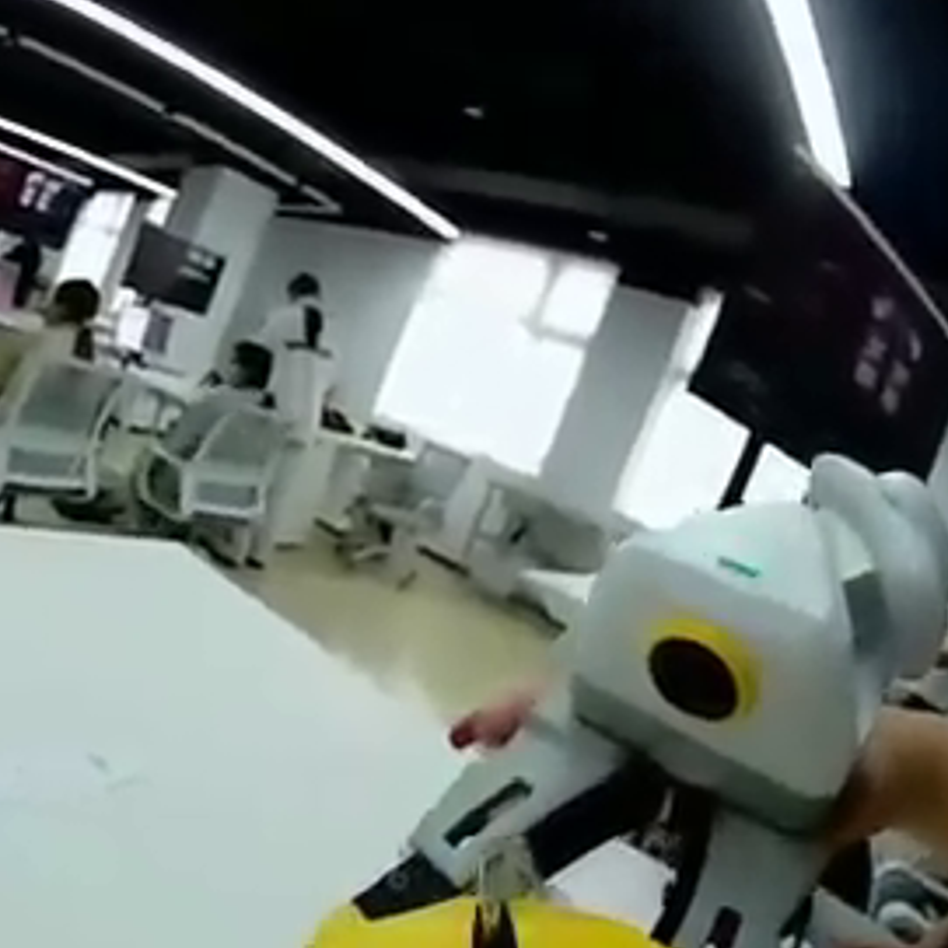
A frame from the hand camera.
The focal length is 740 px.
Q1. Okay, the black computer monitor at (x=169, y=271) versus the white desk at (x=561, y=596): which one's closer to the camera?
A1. The white desk.

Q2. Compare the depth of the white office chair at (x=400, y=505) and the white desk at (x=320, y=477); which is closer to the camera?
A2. The white desk.

